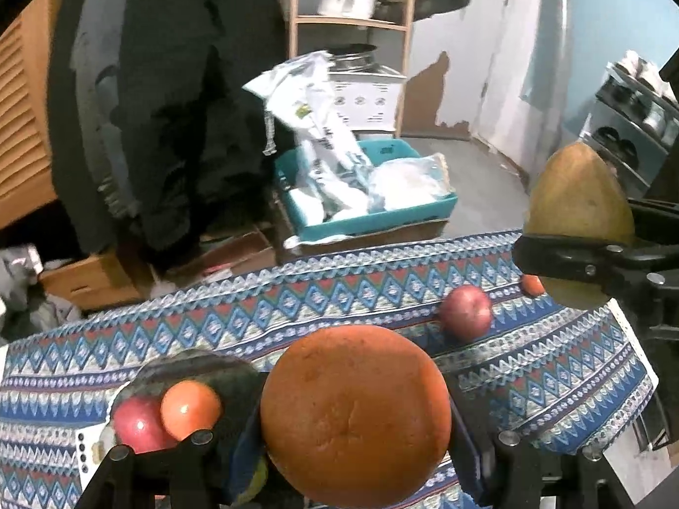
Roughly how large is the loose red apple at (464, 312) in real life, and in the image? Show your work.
True span ~ 7.1 cm
Edges: (453, 289), (479, 340)
Span in pixels = sqrt((479 - 453)**2 + (340 - 289)**2) = 57 px
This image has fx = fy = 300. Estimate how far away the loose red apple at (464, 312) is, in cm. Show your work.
Distance from the camera = focal length * true span / span in pixels = 300 * 7.1 / 57 = 37.4 cm
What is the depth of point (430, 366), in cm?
8.9
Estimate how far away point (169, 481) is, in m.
0.052
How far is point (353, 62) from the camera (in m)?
0.634
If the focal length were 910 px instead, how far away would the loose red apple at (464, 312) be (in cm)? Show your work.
Distance from the camera = focal length * true span / span in pixels = 910 * 7.1 / 57 = 113.4 cm
